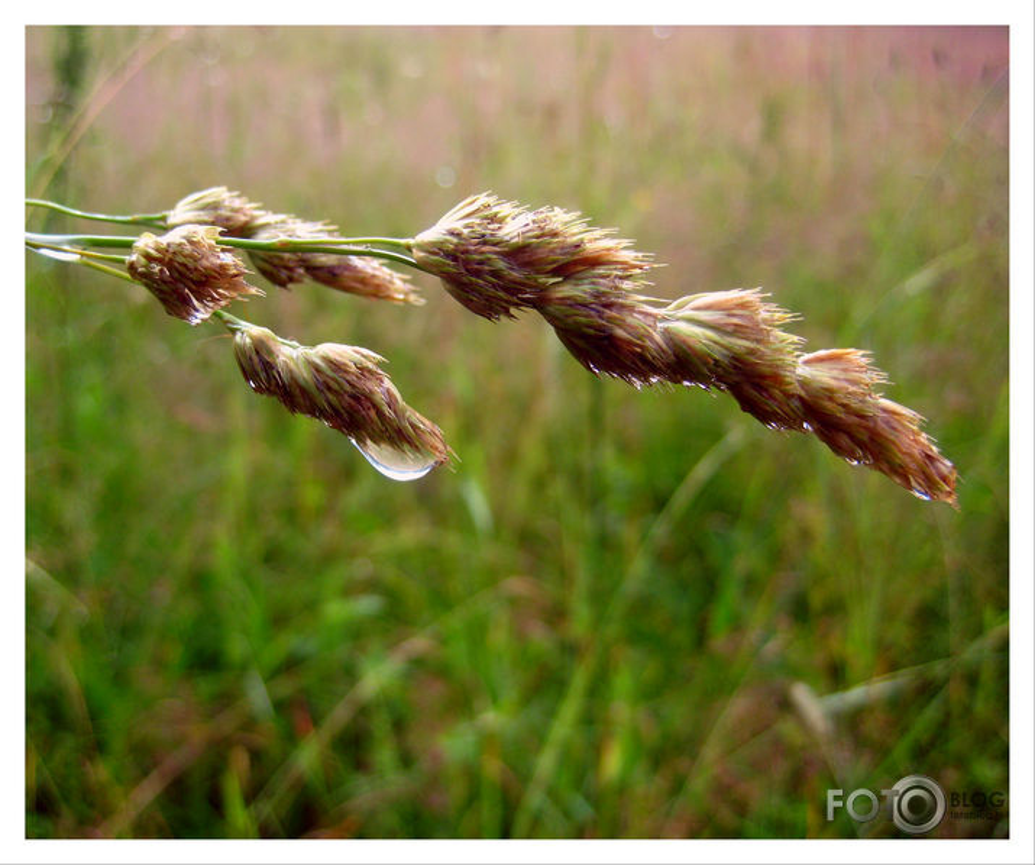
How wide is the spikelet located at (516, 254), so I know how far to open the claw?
0.6 cm

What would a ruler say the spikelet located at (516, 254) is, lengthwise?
1.3 cm

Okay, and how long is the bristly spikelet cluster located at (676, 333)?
3.2 cm

